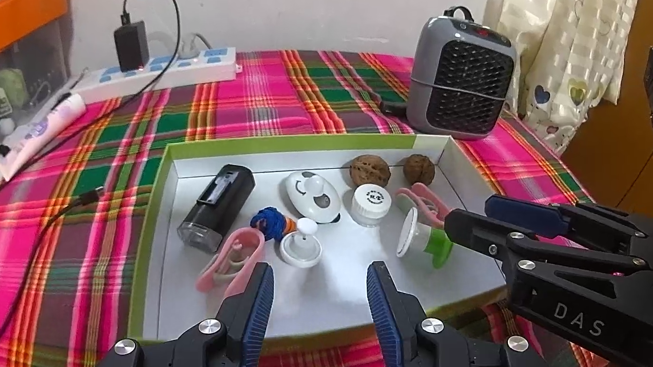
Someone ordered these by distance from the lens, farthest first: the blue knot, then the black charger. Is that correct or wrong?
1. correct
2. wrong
2.
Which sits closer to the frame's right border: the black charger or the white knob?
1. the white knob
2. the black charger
1.
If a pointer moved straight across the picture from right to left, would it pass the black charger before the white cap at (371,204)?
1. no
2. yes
1.
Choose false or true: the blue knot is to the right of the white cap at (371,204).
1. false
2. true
1.
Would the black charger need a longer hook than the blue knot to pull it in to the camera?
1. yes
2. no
1.
